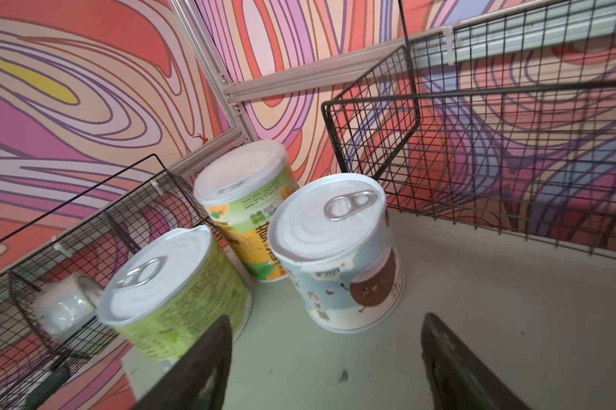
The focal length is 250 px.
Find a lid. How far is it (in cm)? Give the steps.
Position in the image: (245, 167)
Endpoints: (194, 196), (285, 148)
Span in pixels = sqrt((285 - 194)^2 + (196 - 148)^2) = 103 px
Real span: about 7.3 cm
Distance = focal length * real span / span in pixels = 250 * 7.3 / 103 = 17.7 cm
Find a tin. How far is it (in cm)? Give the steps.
Position in the image: (330, 237)
Endpoints: (292, 281), (389, 227)
Span in pixels = sqrt((389 - 292)^2 + (281 - 227)^2) = 111 px
Real span: about 6.1 cm
Distance = focal length * real span / span in pixels = 250 * 6.1 / 111 = 13.7 cm
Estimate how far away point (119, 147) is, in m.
0.46
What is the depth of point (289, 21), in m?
0.40
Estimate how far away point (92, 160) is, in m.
0.43
